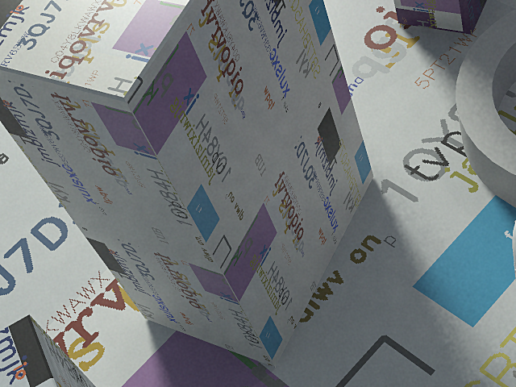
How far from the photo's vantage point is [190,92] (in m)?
0.296

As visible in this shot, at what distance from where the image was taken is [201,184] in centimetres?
31.5

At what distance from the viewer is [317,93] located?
1.216 feet

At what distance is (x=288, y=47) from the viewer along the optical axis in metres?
0.342

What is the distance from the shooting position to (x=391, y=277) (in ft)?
1.346

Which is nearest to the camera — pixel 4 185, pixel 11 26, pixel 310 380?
pixel 11 26

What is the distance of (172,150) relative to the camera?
0.971 feet

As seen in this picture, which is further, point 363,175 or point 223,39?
point 363,175

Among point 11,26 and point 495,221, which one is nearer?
point 11,26

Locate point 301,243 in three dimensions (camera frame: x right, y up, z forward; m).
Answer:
(0.017, -0.019, 0.391)

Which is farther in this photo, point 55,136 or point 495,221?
point 495,221

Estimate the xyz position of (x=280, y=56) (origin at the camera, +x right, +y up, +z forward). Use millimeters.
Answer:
(7, 46, 339)

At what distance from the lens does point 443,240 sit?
41.4 cm

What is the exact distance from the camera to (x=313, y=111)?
0.372 m

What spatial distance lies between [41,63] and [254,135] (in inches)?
3.17

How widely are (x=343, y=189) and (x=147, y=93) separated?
15.4 centimetres

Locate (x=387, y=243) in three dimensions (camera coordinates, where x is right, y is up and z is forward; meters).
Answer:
(0.054, -0.021, 0.420)

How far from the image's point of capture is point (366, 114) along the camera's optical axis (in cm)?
46.2

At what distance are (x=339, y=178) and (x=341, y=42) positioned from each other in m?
0.108

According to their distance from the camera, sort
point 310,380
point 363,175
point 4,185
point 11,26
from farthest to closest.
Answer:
1. point 4,185
2. point 363,175
3. point 310,380
4. point 11,26

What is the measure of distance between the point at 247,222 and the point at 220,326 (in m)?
0.060

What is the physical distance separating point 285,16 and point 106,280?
167 mm

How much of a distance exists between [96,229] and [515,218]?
0.170 meters
